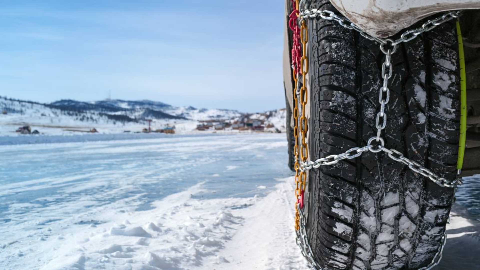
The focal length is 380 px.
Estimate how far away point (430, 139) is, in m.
0.530
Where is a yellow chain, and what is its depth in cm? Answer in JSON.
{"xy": [303, 125], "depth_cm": 63.3}
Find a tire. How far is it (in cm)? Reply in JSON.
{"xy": [290, 137], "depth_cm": 168.5}
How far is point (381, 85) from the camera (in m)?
0.523
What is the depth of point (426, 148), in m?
0.531
